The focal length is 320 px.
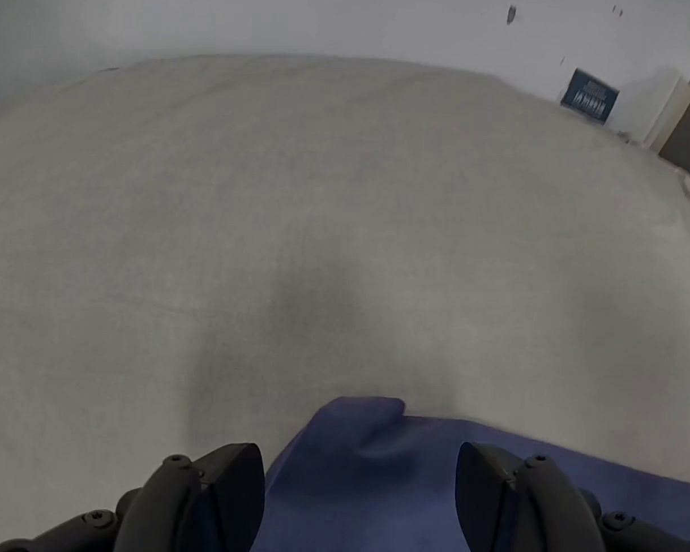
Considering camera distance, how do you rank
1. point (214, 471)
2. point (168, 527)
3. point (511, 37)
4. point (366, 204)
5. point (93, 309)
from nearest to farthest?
point (168, 527) → point (214, 471) → point (93, 309) → point (366, 204) → point (511, 37)

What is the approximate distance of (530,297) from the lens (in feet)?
0.639

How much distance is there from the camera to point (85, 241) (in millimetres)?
184

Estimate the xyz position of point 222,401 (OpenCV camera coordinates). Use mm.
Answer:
(-58, 57, 135)

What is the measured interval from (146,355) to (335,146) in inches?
9.06

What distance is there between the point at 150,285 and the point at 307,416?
11.9 cm

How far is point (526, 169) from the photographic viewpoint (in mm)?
313

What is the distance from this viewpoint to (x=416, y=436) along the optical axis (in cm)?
13.6

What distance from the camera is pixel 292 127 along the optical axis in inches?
11.70

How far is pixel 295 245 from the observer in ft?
0.649

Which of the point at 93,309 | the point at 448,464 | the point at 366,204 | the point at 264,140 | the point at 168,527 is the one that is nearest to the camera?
the point at 168,527

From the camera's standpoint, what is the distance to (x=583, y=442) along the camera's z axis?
0.134 m

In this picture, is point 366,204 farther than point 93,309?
Yes

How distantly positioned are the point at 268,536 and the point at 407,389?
9.6 cm

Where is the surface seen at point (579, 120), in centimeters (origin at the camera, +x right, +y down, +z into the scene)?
(53.4, -37.8, 56.0)

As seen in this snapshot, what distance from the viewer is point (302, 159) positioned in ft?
0.856

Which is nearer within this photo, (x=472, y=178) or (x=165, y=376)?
(x=165, y=376)

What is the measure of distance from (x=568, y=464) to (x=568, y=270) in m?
0.152

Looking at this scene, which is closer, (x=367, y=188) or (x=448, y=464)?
(x=448, y=464)

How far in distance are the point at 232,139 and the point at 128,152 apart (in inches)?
4.30

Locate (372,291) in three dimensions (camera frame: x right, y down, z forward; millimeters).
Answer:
(15, 9, 182)

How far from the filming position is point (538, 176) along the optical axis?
1.012ft

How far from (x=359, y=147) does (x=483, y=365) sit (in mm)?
218
